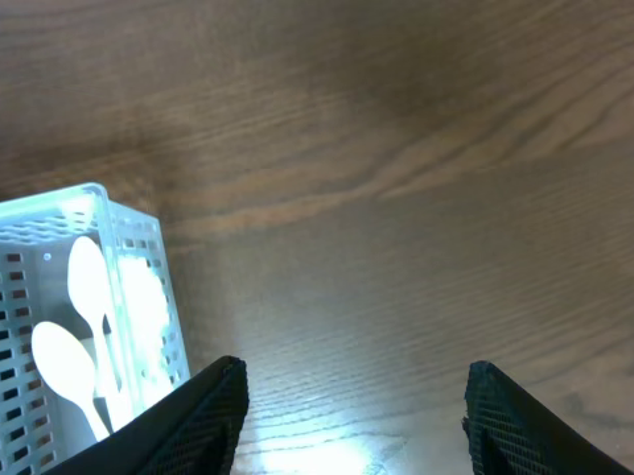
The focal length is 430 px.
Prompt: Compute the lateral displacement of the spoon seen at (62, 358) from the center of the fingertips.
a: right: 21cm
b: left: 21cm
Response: b: left: 21cm

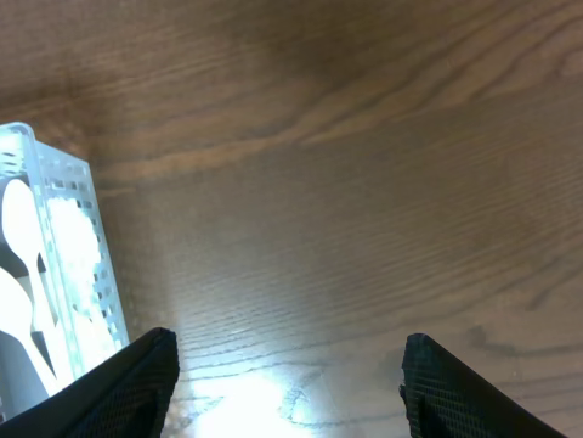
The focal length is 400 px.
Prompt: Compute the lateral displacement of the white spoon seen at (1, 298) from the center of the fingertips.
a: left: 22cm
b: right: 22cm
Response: a: left: 22cm

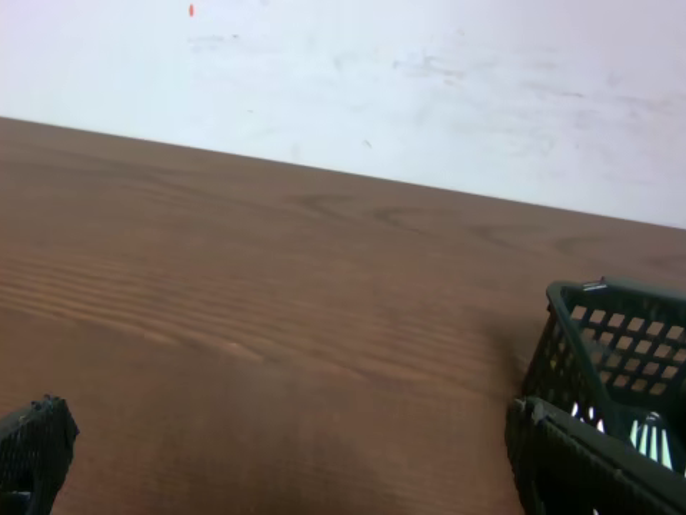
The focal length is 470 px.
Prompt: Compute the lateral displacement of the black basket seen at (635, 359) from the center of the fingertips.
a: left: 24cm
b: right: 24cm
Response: b: right: 24cm

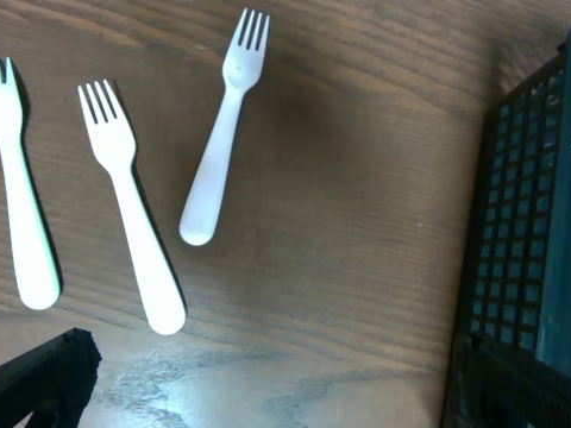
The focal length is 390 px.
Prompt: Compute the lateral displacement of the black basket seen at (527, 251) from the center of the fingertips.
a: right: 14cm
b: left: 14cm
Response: a: right: 14cm

